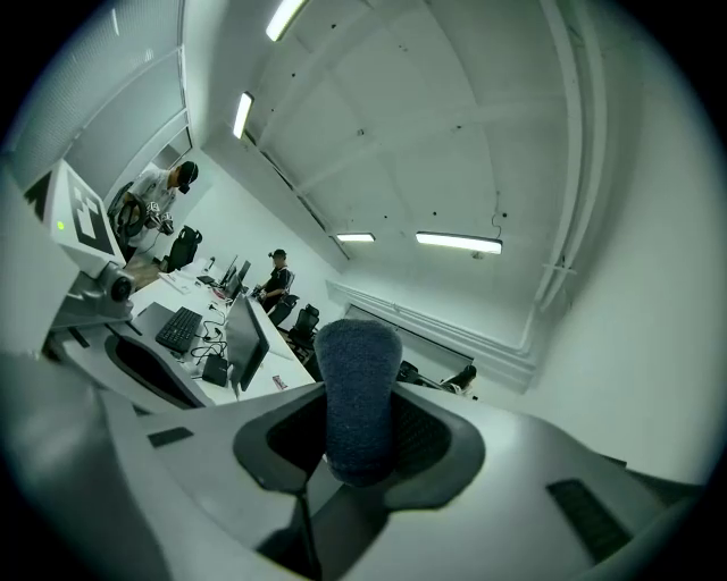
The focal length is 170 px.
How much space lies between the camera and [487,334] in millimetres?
2397

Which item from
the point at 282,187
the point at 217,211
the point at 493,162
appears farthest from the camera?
the point at 282,187

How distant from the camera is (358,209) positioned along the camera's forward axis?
3.606m

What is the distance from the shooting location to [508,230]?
1945 millimetres

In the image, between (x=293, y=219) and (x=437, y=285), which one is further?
(x=293, y=219)

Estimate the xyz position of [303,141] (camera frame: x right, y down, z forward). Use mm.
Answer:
(-1085, -2848, 2443)

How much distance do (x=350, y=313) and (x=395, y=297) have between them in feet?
5.451

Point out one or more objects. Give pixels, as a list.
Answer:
- cloth (357, 390)

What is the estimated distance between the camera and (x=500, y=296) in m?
2.719

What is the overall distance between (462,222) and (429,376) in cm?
287.8

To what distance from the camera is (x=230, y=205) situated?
3082mm

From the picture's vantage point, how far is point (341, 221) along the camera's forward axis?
4433 millimetres

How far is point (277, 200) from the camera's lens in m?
3.814

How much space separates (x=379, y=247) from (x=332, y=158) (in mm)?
2463

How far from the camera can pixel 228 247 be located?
10.735 ft

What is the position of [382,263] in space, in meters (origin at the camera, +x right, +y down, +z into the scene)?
(0.540, -0.871, 4.673)

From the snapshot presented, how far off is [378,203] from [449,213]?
1.364 meters

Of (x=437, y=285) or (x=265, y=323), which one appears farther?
(x=437, y=285)
